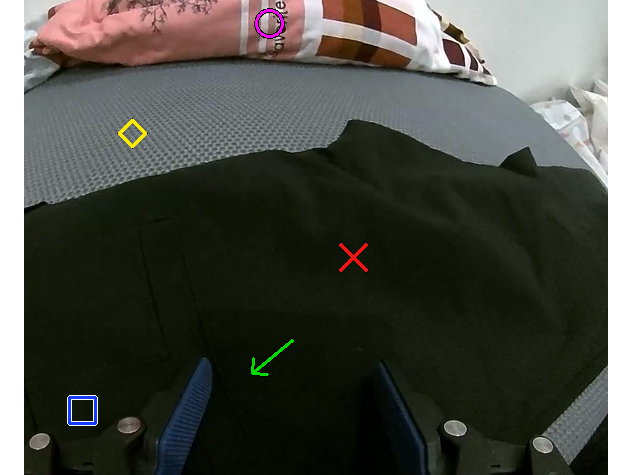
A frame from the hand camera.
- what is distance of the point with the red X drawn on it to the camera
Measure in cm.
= 14.9
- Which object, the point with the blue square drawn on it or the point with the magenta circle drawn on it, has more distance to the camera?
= point with the magenta circle drawn on it
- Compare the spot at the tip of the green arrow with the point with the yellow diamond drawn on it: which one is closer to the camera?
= spot at the tip of the green arrow
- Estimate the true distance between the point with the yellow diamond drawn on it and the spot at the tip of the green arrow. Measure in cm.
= 20.9
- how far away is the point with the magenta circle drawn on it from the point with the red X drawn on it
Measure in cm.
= 31.2
